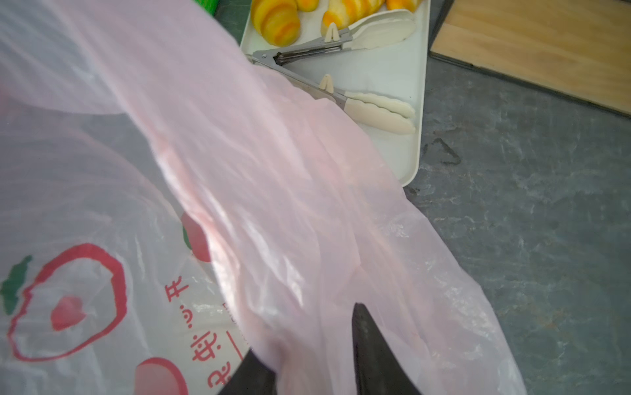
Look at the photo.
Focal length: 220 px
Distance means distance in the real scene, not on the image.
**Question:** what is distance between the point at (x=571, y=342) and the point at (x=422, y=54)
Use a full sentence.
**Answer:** The direct distance between the point at (x=571, y=342) and the point at (x=422, y=54) works out to 362 mm.

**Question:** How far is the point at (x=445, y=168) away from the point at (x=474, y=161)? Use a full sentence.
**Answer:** Going straight from the point at (x=445, y=168) to the point at (x=474, y=161) covers 38 mm.

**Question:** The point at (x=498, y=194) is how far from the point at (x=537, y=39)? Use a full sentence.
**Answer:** distance from the point at (x=537, y=39) to the point at (x=498, y=194) is roughly 212 mm

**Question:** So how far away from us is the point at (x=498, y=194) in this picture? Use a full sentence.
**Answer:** In this image, the depth of the point at (x=498, y=194) is roughly 275 mm.

